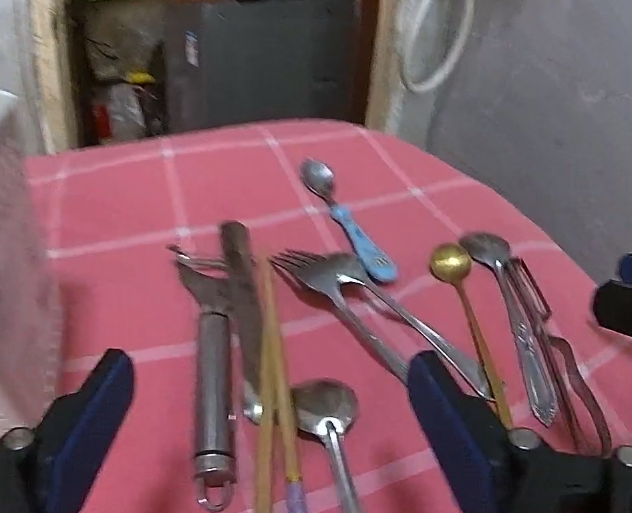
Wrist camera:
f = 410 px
**Check whether the distance from the camera to the spot at pixel <197, 421> is below 11 cm.**
no

**From this vantage point, how far off is the knife at <242, 288>? I need it in cm. Leave out the unit.**
25.6

**Is the gap between the camera and the pink checked tablecloth at <118, 208> smaller than 10 cm?**
no

**The blue-handled spoon at <349, 222> or the gold spoon at <469, 315>, which one's closer?**
gold spoon

**How long would a straight line from the spot at pixel <257, 476> to the pink checked tablecloth at <118, 208> be? I need it in cm. Leave out the unit.**
23.9

